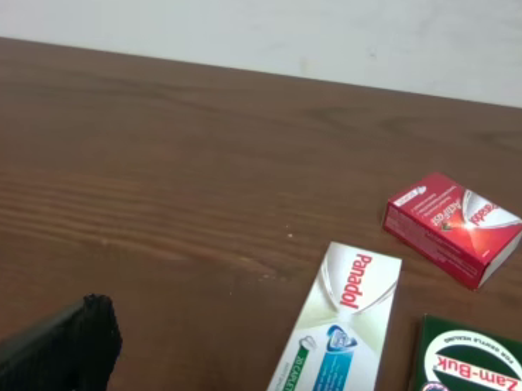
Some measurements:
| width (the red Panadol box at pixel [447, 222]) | 9 cm. |
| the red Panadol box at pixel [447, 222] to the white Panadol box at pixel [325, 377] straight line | 16 cm. |
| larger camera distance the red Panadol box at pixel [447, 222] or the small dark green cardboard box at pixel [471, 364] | The red Panadol box. |
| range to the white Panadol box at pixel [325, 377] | 23 cm. |
